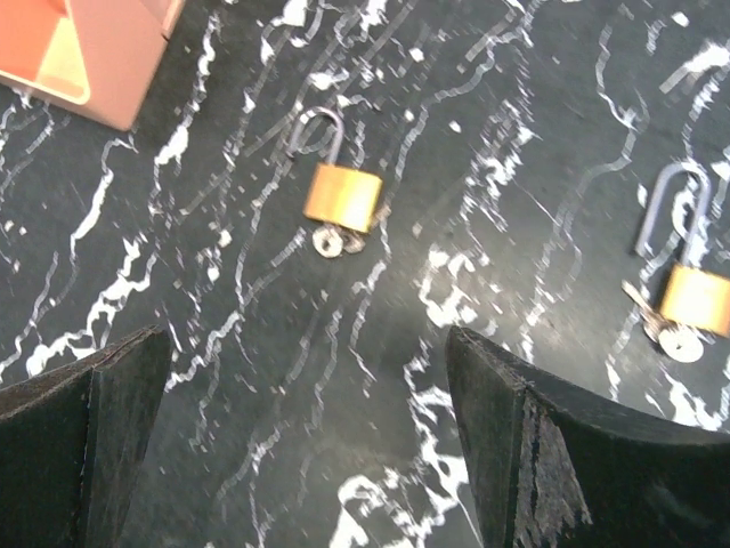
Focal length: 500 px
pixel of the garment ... Not found.
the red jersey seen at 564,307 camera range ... Can't see any red jersey.
camera-to-black marbled tabletop seen at 371,400 distance ... 0.272 m.
distance from the spot at pixel 703,30 to the spot at pixel 81,161 ... 0.364 m.
